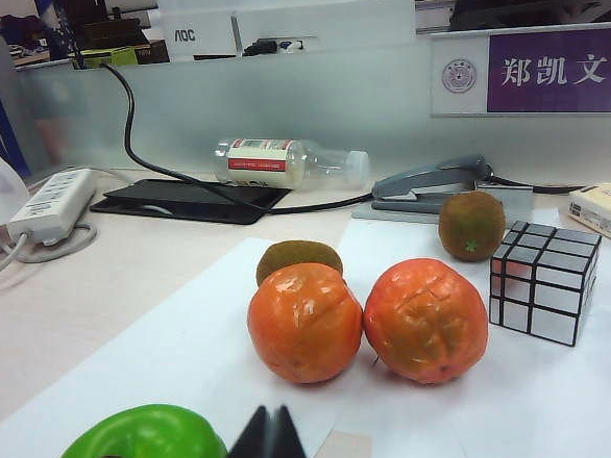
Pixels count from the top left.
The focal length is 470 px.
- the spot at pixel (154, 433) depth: 21.4 centimeters
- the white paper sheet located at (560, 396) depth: 28.0 centimeters
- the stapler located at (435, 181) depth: 49.4 centimeters
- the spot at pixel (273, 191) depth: 61.4 centimeters
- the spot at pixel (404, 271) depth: 29.3 centimeters
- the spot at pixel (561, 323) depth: 31.0 centimeters
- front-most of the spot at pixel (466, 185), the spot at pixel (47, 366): The spot at pixel (47, 366)
